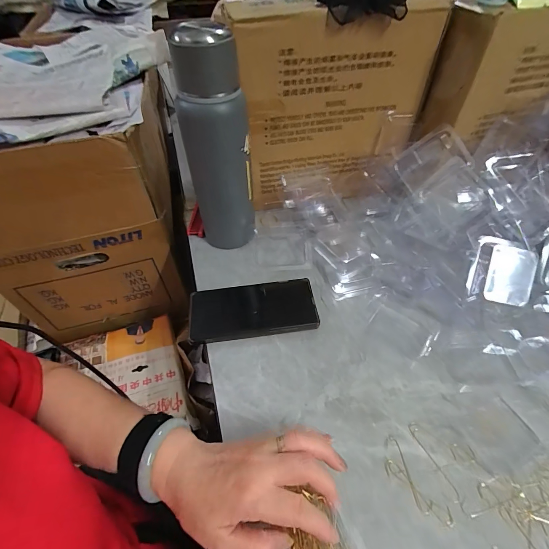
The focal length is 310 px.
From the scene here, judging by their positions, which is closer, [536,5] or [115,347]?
[536,5]

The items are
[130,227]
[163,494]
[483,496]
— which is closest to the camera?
[163,494]

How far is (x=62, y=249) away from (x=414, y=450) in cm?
59.9

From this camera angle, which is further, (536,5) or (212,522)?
(536,5)

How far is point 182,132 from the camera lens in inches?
15.31

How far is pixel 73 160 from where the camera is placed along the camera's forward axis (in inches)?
17.50

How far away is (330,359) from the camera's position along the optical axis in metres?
0.371

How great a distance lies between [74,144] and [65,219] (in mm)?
137

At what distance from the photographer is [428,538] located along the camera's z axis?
26.4 cm

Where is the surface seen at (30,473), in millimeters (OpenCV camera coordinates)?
(-166, 135, 210)

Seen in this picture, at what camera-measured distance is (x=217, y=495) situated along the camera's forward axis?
234 millimetres

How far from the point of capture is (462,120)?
447mm

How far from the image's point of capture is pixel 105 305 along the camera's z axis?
676 millimetres

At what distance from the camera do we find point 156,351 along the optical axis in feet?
2.186

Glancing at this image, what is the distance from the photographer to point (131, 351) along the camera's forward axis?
0.669m

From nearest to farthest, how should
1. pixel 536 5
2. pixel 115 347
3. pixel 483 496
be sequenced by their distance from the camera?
pixel 483 496
pixel 536 5
pixel 115 347

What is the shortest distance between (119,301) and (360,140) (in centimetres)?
58.3

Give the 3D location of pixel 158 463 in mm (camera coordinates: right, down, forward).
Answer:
(-99, 162, 264)

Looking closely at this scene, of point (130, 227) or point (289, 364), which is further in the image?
point (130, 227)

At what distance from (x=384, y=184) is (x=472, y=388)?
352mm

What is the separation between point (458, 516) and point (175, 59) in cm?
51.9

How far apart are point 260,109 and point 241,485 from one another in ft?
1.409

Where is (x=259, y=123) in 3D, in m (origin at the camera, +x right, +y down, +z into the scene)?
(-0.021, -0.215, 0.440)
